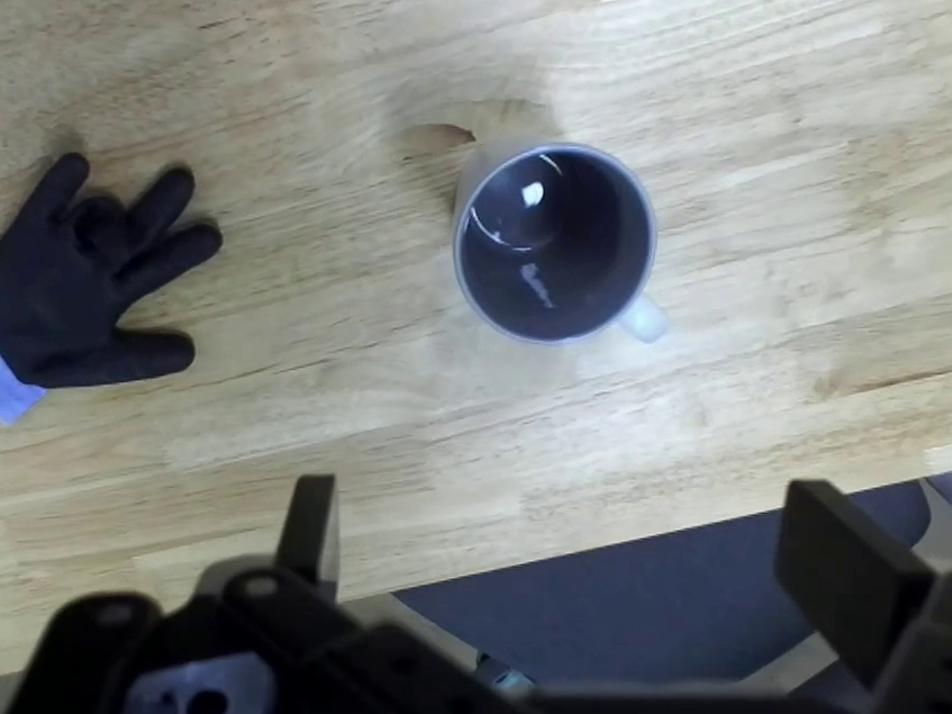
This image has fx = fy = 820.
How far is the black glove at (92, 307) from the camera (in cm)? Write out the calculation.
Actual size ≈ 11.1 cm
Edges: (81, 384), (108, 197)
Size in the image = sqrt((108 - 81)^2 + (384 - 197)^2) = 189 px
Depth = focal length * actual size / size in the image = 820 * 11.1 / 189 = 48.2 cm
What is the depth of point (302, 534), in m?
0.133
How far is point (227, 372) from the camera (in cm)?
50.1
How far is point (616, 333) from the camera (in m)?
0.491
